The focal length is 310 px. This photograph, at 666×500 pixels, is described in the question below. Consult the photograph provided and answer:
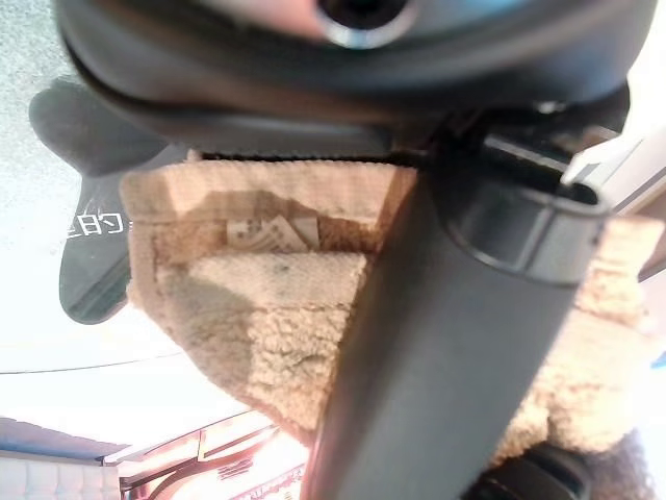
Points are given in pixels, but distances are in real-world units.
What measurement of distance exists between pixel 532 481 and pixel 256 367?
0.244ft

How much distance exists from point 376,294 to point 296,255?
23 mm

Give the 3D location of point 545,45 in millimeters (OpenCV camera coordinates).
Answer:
(26, -29, 41)

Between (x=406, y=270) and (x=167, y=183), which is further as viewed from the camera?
(x=167, y=183)

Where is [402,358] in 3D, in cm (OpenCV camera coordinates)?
(1.1, 1.9, 6.2)

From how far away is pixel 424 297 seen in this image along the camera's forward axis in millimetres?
58

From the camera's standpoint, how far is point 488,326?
0.057 m

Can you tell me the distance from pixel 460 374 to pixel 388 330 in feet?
0.052

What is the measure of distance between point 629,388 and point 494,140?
0.254ft

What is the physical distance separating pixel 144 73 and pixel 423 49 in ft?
0.136

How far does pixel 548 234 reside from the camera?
51 mm

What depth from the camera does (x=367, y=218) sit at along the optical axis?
2.95 inches

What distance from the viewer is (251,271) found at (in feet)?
0.253

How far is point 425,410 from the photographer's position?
2.52 inches

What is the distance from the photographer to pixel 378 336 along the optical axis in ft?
0.214

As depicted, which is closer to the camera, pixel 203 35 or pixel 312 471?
pixel 203 35

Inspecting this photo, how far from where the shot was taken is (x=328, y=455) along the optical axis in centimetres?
7.6

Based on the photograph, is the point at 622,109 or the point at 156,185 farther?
the point at 156,185

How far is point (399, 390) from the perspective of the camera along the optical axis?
64 mm

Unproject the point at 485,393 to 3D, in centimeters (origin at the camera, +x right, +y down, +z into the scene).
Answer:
(2.7, 2.5, 6.2)
